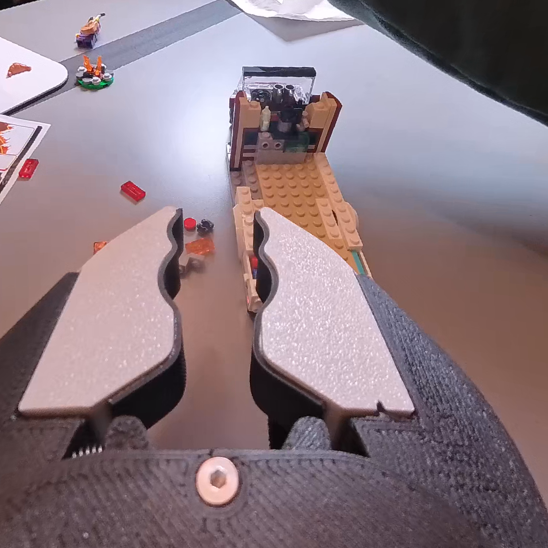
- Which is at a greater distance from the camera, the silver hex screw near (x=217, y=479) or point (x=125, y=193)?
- Point (x=125, y=193).
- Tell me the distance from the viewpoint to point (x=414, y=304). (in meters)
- 0.216 meters.
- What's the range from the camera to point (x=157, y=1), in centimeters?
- 40.2 centimeters.
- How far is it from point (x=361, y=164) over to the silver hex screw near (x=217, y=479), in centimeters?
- 26.3 centimeters.
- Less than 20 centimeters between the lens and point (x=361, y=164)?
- No.
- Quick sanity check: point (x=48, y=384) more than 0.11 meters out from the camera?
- No.
